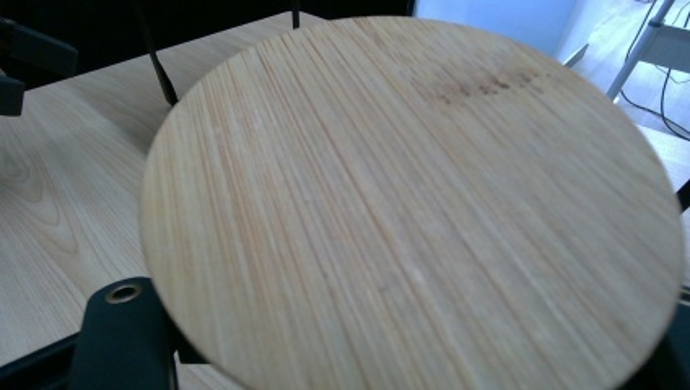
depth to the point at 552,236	2.4 in
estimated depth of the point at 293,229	2.5 in
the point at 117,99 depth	15.7 in
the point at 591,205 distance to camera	2.5 in
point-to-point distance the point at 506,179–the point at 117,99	17.8 in
